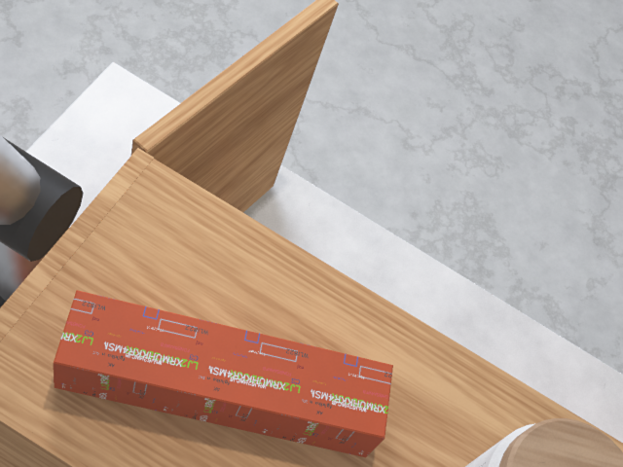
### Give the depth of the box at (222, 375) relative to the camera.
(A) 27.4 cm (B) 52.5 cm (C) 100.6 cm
(B) 52.5 cm

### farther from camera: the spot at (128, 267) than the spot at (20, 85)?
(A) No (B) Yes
(A) No

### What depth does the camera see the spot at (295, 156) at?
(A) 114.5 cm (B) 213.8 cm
(B) 213.8 cm

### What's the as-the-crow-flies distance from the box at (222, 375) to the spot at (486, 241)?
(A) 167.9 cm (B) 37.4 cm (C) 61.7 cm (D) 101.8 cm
(A) 167.9 cm

